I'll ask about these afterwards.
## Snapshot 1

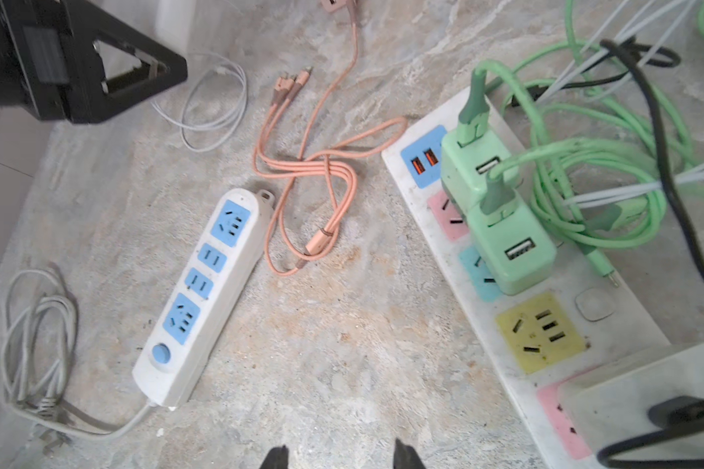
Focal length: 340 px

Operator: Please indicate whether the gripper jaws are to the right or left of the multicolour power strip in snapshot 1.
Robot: left
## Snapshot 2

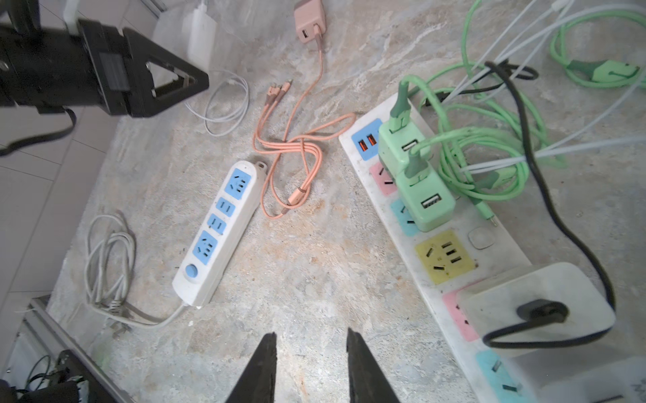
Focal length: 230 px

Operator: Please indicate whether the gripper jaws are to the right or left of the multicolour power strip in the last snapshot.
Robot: left
